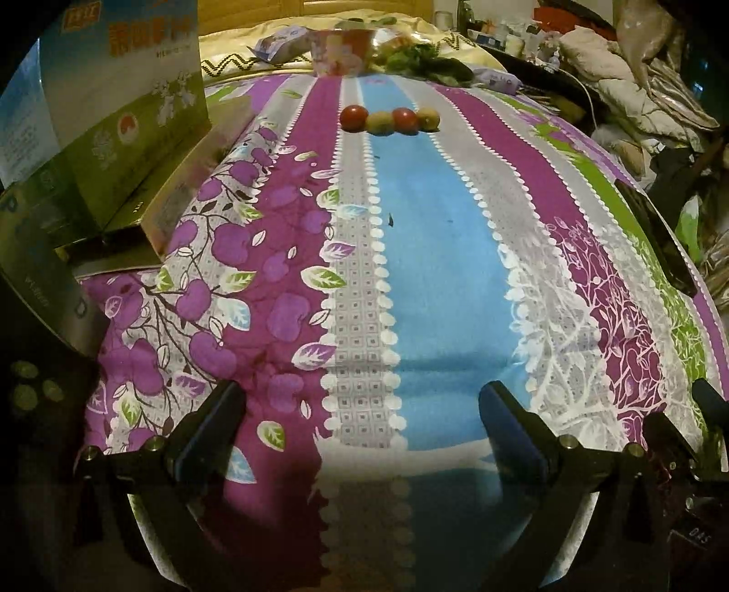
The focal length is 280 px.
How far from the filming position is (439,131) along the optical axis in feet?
0.778

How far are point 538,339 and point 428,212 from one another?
0.092 meters

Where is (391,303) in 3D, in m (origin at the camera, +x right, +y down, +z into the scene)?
(0.012, 0.000, 0.120)

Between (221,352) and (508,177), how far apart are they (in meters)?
0.231

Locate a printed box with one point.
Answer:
(122, 109)

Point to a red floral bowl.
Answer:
(339,49)

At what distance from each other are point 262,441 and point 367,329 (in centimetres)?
6.0

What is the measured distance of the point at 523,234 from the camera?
150 mm

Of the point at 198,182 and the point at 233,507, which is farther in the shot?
the point at 198,182

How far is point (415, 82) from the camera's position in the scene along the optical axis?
37.2 centimetres

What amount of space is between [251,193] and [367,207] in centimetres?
7.2

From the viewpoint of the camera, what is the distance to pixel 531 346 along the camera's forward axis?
11.0 cm

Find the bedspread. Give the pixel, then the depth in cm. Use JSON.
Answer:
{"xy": [437, 283], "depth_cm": 12.7}

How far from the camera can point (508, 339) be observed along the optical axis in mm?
111

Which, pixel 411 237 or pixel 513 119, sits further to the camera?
pixel 513 119

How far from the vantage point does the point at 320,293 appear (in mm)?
121

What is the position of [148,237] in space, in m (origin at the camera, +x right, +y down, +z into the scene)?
(-0.106, -0.033, 0.106)

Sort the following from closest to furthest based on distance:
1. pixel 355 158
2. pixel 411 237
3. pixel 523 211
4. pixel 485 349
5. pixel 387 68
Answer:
pixel 485 349 < pixel 411 237 < pixel 523 211 < pixel 355 158 < pixel 387 68

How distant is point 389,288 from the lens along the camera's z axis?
124 mm

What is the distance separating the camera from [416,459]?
0.085 metres
